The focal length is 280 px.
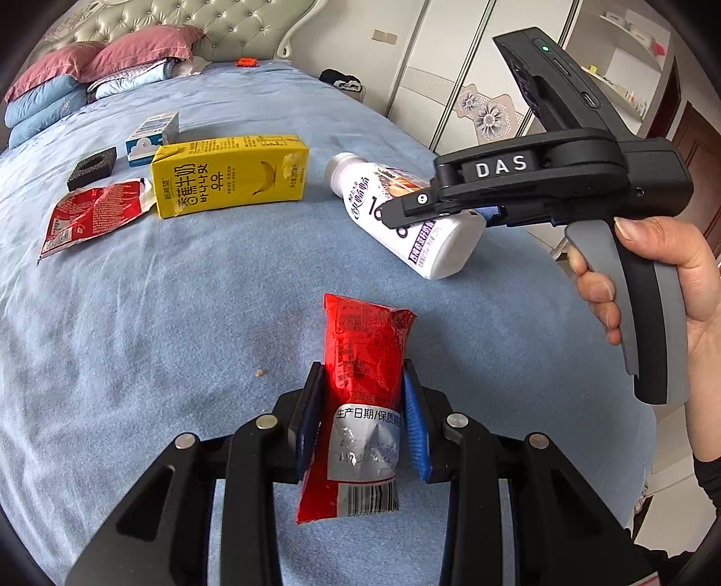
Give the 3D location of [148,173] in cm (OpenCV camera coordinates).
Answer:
(-23.2, -14.0, 21.1)

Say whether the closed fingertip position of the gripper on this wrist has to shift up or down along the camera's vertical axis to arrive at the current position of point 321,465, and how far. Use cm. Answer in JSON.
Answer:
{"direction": "down", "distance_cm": 2.2}

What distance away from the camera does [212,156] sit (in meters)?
0.152

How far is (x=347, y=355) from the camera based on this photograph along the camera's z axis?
0.110m

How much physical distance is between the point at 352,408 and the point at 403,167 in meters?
0.331

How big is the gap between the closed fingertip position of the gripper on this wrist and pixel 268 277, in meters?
0.078

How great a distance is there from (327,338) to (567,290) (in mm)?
288

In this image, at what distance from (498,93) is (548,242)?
94.6 cm

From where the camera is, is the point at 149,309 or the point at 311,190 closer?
the point at 149,309

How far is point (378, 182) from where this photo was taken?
176 millimetres

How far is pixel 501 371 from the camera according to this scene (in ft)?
0.500

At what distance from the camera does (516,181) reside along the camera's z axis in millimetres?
82

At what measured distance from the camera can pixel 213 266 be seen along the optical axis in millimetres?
152

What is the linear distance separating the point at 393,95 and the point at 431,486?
241.2 centimetres

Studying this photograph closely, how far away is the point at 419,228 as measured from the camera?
157 mm

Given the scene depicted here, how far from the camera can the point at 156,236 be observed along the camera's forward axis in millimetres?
155

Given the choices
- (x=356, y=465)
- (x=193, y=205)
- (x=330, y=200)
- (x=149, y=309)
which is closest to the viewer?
(x=356, y=465)

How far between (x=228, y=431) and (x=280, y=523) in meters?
0.045

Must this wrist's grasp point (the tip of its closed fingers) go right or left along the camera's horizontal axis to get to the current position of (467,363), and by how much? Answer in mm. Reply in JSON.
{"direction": "right", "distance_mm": 62}

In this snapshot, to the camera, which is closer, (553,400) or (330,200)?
(553,400)

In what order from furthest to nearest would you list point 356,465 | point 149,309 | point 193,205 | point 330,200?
point 330,200, point 193,205, point 149,309, point 356,465

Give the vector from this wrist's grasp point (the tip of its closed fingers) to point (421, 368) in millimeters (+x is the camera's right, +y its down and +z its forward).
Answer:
(32, 1, 13)

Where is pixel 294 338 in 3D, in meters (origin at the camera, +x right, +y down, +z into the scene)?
(-0.034, 0.019, 0.136)

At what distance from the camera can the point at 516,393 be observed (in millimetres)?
144

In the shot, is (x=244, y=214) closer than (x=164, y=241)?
No

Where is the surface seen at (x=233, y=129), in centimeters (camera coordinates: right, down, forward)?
(-18.4, -24.7, 31.0)

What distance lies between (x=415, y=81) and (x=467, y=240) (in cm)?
211.9
